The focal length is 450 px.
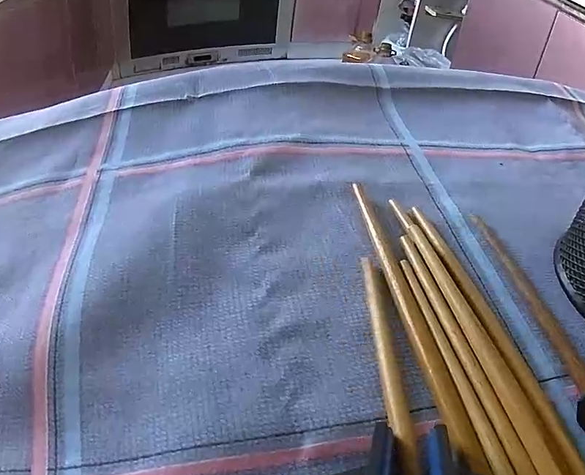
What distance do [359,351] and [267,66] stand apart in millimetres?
205

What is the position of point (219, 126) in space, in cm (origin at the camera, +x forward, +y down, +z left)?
(23.3, -5.9, 4.0)

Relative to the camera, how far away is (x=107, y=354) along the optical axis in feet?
0.438

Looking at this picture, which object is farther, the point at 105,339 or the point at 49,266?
the point at 49,266

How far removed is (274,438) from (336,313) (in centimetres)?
4.9

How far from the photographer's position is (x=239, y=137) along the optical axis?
225 millimetres

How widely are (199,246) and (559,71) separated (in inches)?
37.19

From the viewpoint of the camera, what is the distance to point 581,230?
0.155 metres

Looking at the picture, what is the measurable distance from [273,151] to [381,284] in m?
0.093

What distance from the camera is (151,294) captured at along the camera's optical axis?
15.2 centimetres

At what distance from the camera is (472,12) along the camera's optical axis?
1159 millimetres

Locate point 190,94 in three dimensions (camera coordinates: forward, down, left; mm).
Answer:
(255, -86, 63)

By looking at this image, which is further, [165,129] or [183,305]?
[165,129]

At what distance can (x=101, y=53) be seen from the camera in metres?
1.941

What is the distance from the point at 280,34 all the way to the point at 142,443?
2.339 meters

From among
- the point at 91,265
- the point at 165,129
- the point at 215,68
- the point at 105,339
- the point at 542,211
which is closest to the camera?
the point at 105,339

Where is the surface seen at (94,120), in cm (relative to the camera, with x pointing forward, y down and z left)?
(24.4, -7.2, 12.0)

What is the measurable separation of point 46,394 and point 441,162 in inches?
8.03

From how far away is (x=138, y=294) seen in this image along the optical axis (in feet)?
0.497

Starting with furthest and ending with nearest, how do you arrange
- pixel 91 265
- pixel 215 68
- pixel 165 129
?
pixel 215 68
pixel 165 129
pixel 91 265

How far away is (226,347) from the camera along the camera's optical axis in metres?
0.136

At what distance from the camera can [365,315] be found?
0.481 feet

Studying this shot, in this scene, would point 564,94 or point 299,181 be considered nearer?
point 299,181
